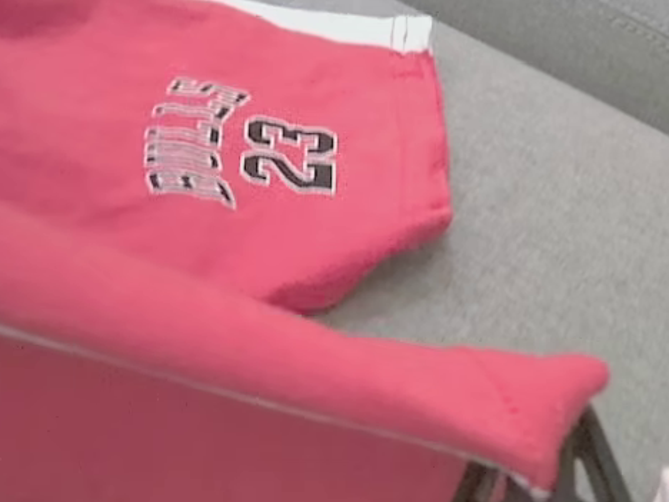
Give the 3D distance separating pixel (183, 169) and pixel (352, 252). Answer in cm. Round it. Tell me briefly.

About 7cm.

Give the 3D distance separating pixel (448, 7) and pixel (358, 123). Answer in cm. Round it. Tell me briefly.

About 22cm.

Give the 3D distance separating pixel (126, 205) and pixel (155, 75). Answer in cm. Round it. Tell me briefly.

About 6cm.

Please tell me the depth of pixel (352, 252) as seen from the camera. Answer in cm. Round it. Tell me briefly.

Estimated at 23cm.

Please report the distance between the lens and pixel (155, 75). Answer in cm. Round it. Tell me briefly.

The depth is 29cm.

Let me know the depth of pixel (126, 205). Answer in cm. Round it. Tell me briefly.

Looks like 25cm.

Pixel (183, 169) vs pixel (448, 7), which is nearer the lens? Tell me briefly.

Closer: pixel (183, 169)

